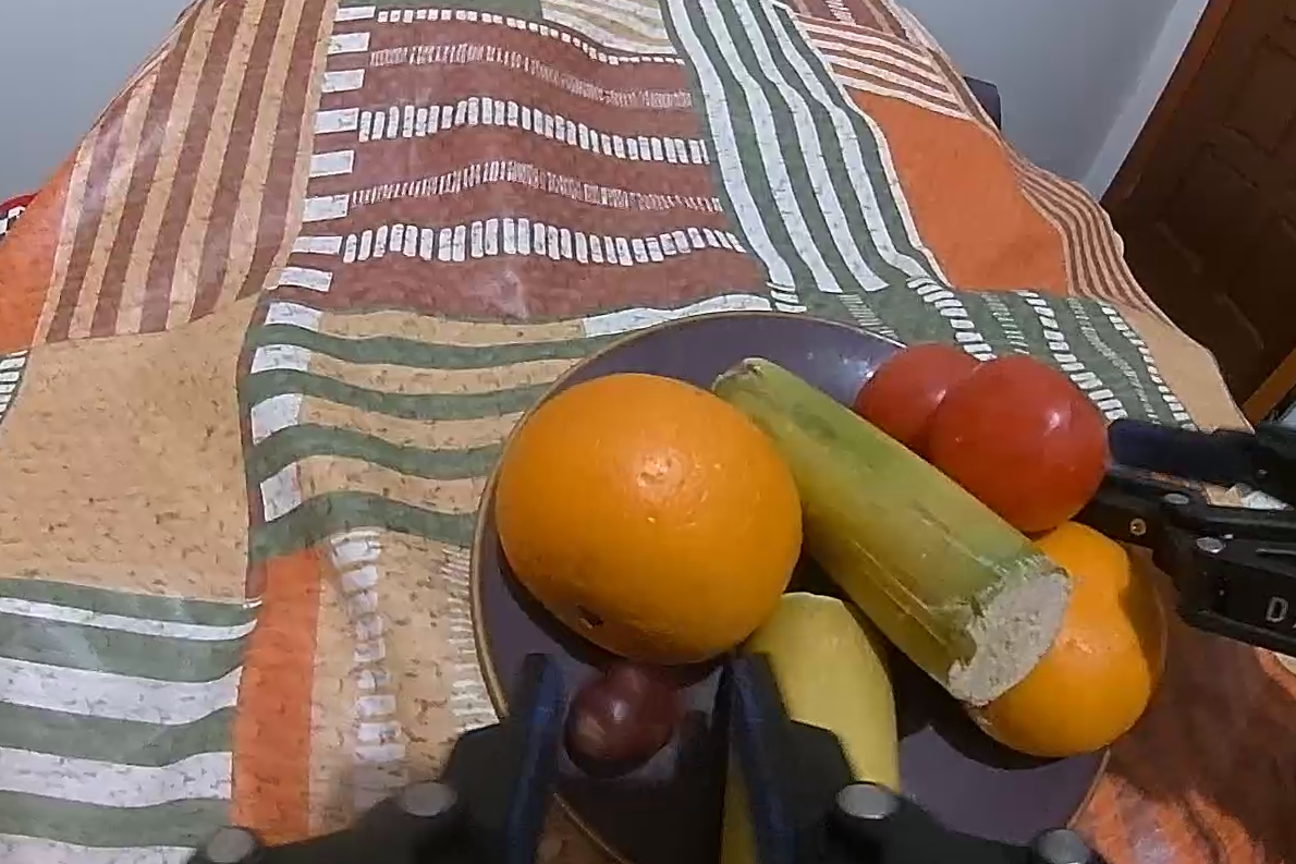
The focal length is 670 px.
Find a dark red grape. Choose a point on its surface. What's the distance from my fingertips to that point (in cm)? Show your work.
Where the fingertips would meet: pixel (650, 678), depth ≈ 13.1 cm
Dark red grape: pixel (623, 717), depth ≈ 12.6 cm
Ahead = object depth - fingertip depth = 12.6 - 13.1 = -0.5 cm
Right of the fingertips ≈ -0.5 cm
Down from the fingertips ≈ 0.7 cm
Distance = sqrt(ahead^2 + right^2 + down^2) = sqrt((-0.5)^2 + (-0.5)^2 + 0.7^2) = 1.0 cm
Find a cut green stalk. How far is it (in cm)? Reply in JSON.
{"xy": [890, 519], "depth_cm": 13.5}
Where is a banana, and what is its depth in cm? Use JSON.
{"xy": [834, 683], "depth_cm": 13.1}
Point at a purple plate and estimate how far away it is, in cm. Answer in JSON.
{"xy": [705, 333], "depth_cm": 21.6}
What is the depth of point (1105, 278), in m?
0.35
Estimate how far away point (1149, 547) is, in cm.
14.2
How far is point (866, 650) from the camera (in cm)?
13.8
